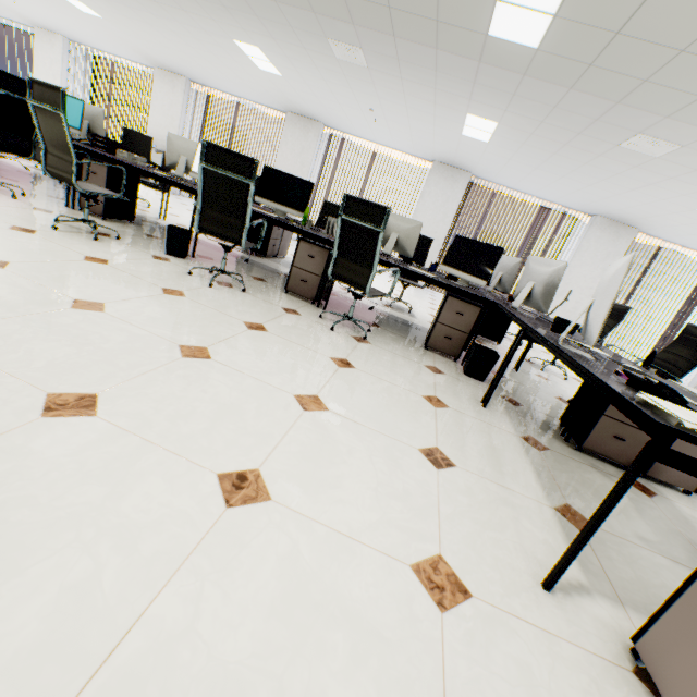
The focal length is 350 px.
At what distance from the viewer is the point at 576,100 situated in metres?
3.88

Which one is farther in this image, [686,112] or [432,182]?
[432,182]

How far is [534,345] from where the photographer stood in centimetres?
688

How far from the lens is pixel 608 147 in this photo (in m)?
4.69

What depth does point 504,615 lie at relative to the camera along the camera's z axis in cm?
113

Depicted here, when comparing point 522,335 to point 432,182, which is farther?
point 432,182

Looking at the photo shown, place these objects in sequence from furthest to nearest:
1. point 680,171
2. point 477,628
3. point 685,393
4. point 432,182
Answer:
1. point 432,182
2. point 680,171
3. point 685,393
4. point 477,628

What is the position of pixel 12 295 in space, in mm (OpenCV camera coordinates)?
(-1870, -294, 1939)

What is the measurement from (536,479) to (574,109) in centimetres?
438

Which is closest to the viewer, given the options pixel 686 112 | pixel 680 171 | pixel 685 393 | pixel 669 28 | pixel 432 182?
pixel 685 393

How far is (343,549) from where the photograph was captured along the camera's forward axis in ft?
3.81

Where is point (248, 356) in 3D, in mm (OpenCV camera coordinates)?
(-638, 52, 2230)

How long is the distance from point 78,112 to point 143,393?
5332 mm

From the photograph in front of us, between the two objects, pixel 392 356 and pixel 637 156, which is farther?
pixel 637 156

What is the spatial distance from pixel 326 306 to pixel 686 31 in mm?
3539

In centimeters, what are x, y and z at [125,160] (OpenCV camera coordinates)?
(-278, -235, 436)

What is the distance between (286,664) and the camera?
0.82 m

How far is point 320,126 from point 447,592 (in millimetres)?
10202

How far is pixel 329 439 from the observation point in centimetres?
170

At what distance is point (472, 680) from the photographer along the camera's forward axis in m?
0.93

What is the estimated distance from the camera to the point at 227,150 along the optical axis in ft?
9.21

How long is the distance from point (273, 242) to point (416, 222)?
2540 millimetres

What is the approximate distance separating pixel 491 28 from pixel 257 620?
462 cm
